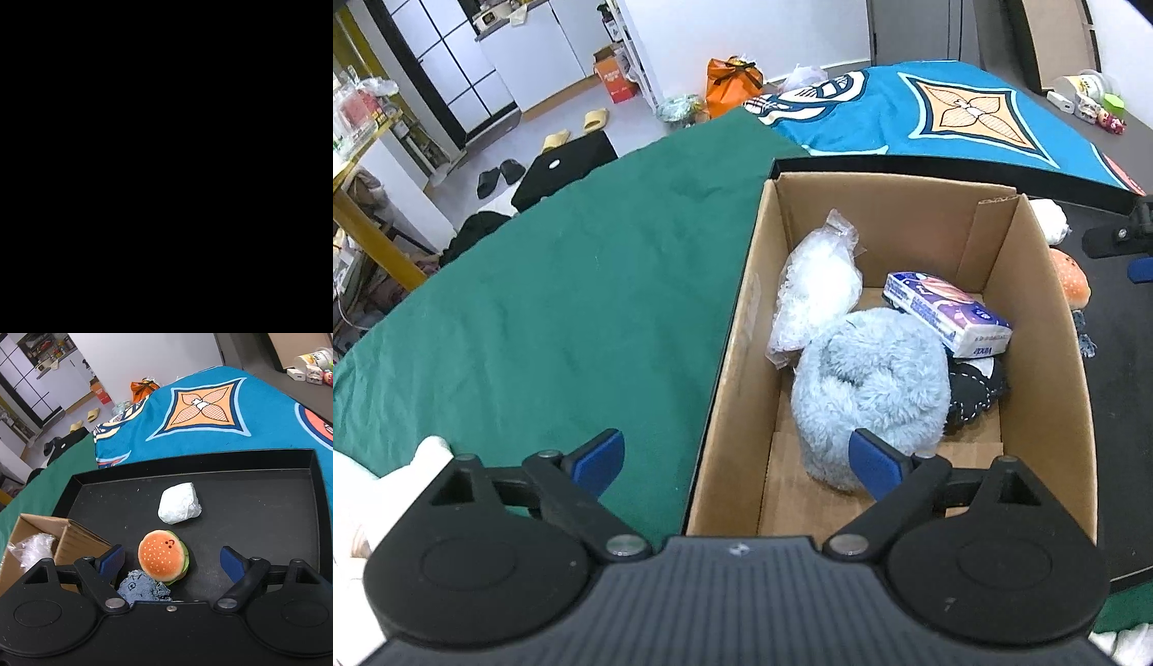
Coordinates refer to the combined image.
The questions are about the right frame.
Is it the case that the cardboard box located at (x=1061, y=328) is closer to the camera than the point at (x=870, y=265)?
yes
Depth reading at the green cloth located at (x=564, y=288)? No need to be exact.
14 inches from the camera.
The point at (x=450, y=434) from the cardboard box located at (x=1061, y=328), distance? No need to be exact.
Just about 19 inches.
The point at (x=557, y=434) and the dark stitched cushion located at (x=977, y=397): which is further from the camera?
The more distant is the point at (x=557, y=434).
